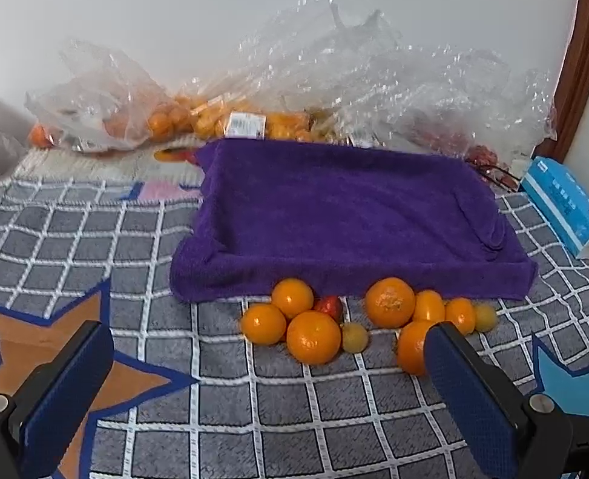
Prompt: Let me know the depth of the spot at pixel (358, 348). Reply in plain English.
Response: Approximately 10.7 inches.

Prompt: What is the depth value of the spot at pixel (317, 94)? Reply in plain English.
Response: 19.3 inches.

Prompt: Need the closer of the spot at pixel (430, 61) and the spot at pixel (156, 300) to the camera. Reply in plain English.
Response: the spot at pixel (156, 300)

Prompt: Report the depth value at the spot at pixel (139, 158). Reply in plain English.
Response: 17.2 inches or so.

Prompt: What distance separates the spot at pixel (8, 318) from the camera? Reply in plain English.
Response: About 9.3 inches.

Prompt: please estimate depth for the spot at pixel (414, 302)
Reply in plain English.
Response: Somewhere near 11.5 inches.

